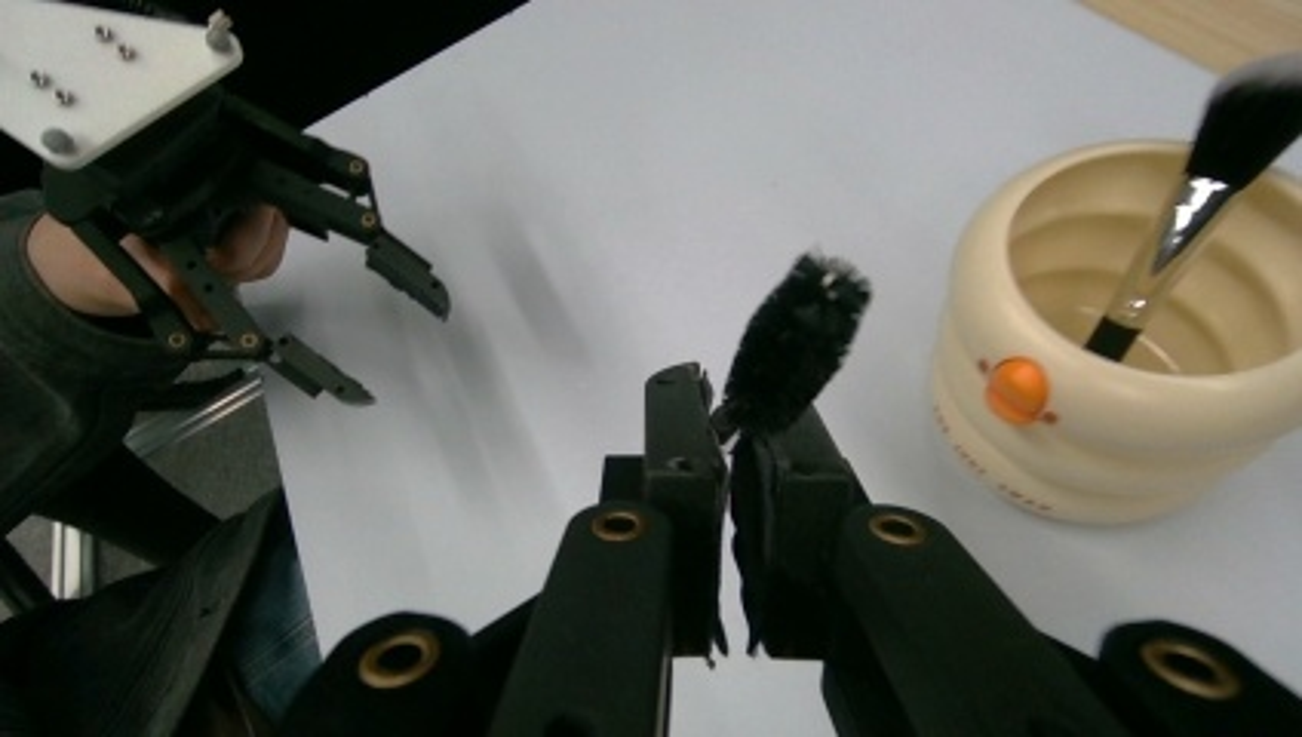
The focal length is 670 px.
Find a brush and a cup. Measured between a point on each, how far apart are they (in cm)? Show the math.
Brush: pixel (1251, 127), depth ≈ 17.4 cm
Cup: pixel (1100, 437), depth ≈ 17.9 cm
Gap in the image plane ≈ 8.9 cm
Depth gap = 17.9 - 17.4 = 0.5 cm
Distance = √(gap in the image plane² + depth gap²) = √(8.9² + 0.5²) = 8.9 cm
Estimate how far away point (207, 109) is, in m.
0.237
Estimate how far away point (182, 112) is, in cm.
23.3
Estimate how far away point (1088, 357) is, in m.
0.174
